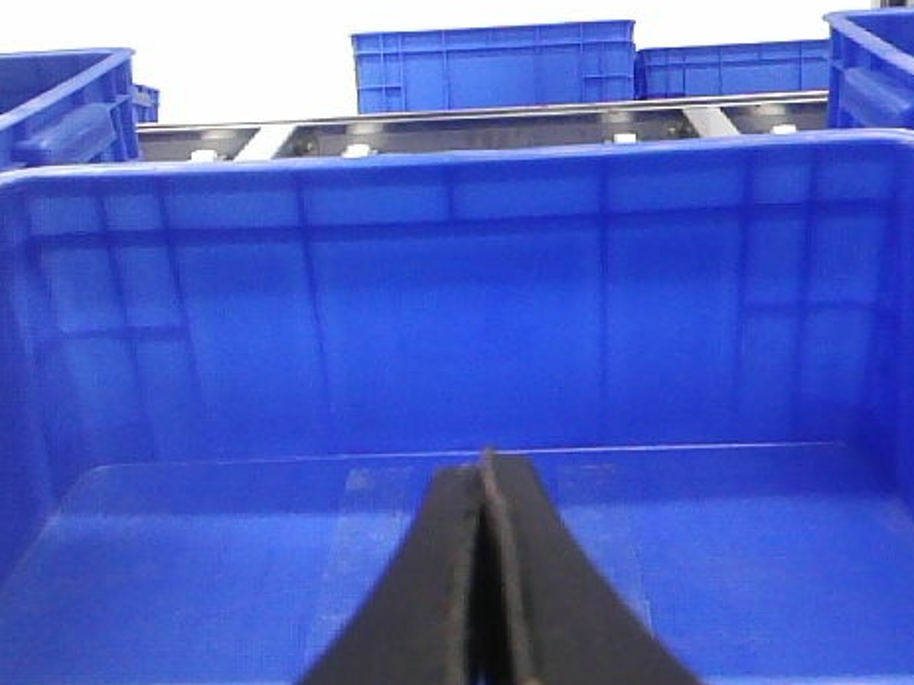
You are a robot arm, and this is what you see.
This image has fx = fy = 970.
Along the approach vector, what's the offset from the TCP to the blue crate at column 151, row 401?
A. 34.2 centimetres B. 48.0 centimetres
A
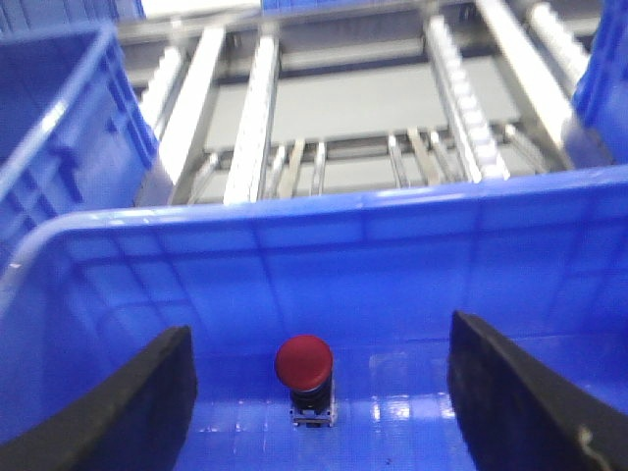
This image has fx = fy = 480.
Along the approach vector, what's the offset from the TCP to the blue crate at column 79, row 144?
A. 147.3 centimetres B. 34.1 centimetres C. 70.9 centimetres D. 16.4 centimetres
B
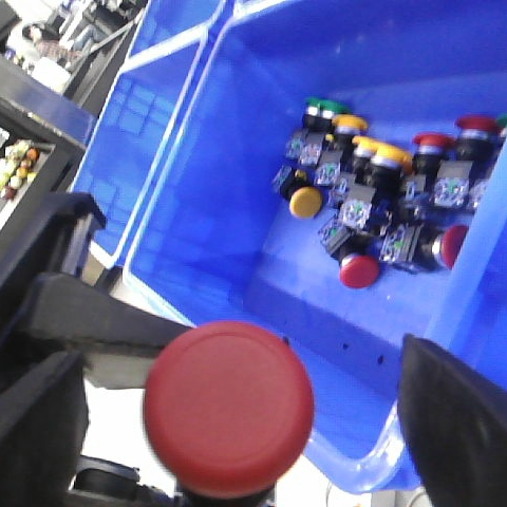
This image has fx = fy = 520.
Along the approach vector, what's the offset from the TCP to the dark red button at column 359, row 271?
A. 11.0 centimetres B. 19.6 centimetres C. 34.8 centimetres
C
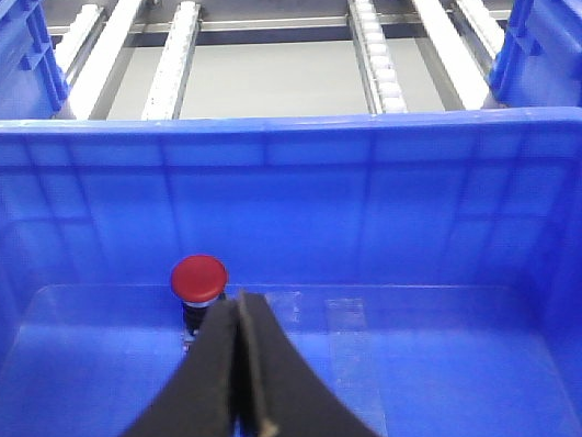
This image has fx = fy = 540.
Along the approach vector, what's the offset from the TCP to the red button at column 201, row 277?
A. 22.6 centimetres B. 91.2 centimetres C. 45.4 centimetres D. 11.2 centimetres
A
